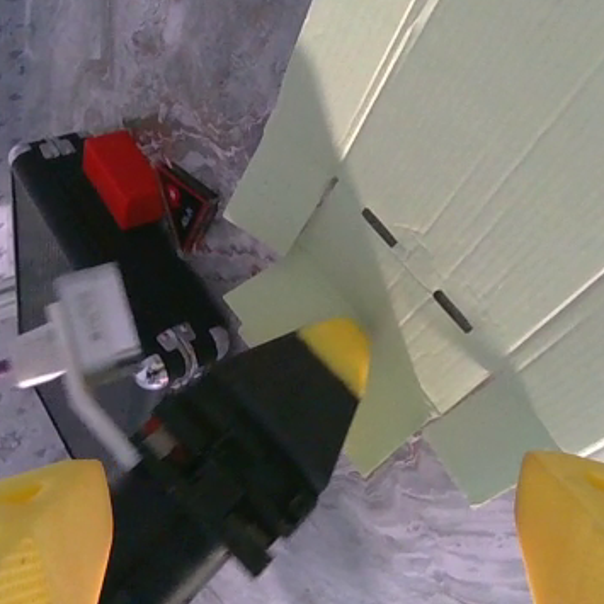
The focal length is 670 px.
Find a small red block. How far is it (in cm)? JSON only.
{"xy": [118, 167], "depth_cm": 43.0}
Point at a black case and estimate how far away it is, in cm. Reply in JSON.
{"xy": [68, 232], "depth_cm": 42.6}
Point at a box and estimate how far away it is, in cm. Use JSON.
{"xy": [552, 159], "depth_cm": 20.8}
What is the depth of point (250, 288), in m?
0.32
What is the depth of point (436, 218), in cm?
25.4
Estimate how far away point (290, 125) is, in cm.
28.1
